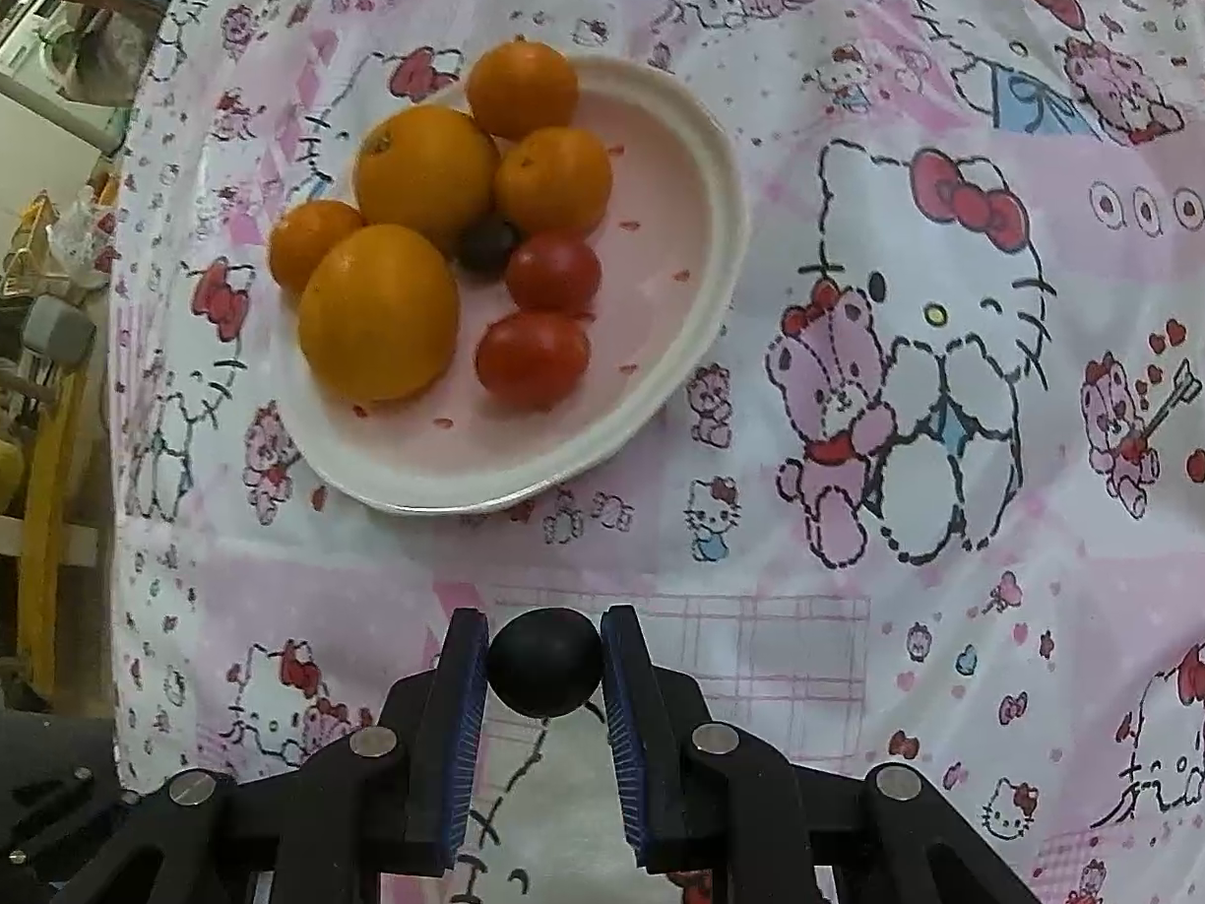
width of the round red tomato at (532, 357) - 0.037 m
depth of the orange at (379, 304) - 0.192 m
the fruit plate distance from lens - 0.212 m
